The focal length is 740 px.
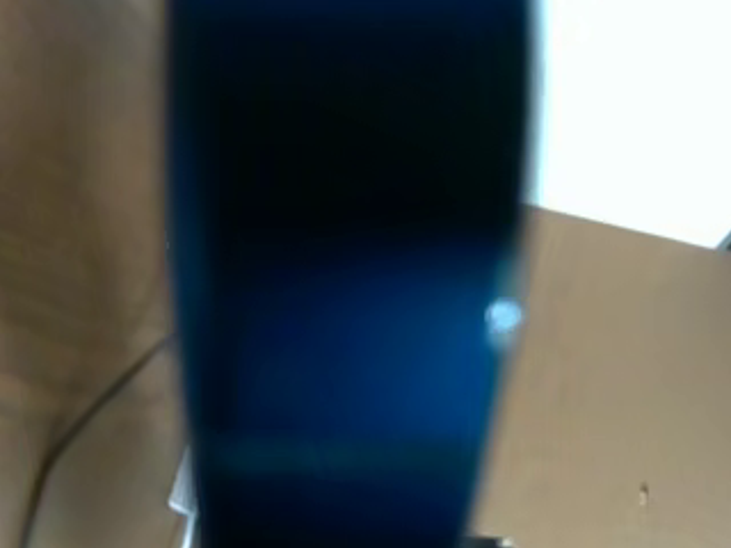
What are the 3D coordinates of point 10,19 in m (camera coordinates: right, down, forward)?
(-0.142, -0.102, 0.290)

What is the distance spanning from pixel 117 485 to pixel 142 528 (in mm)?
70

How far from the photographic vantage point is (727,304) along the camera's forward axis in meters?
0.86

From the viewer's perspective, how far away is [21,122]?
0.31 meters

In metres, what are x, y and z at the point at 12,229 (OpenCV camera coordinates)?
(-0.158, -0.020, 0.324)

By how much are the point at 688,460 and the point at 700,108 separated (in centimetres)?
40.8

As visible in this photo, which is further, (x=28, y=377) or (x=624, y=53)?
(x=624, y=53)

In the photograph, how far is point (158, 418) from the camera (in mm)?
500

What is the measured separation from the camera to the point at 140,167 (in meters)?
0.40

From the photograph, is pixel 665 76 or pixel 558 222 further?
pixel 558 222

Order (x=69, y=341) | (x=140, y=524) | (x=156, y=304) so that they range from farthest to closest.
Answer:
(x=140, y=524) > (x=156, y=304) > (x=69, y=341)

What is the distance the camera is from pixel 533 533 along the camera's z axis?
86.9 centimetres

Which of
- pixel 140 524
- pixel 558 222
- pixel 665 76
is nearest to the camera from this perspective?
pixel 140 524

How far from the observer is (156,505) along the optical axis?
0.53 m

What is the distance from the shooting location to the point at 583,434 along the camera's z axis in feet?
2.88

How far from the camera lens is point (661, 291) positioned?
2.916ft

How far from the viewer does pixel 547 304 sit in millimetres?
928

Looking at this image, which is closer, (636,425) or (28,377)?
(28,377)

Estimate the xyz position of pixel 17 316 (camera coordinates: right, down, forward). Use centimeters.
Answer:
(-16.5, 2.0, 34.0)

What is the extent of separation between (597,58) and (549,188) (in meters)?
0.30

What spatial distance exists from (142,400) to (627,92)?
46.5cm

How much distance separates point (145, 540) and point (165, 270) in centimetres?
21.8

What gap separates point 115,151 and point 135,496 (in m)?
0.25
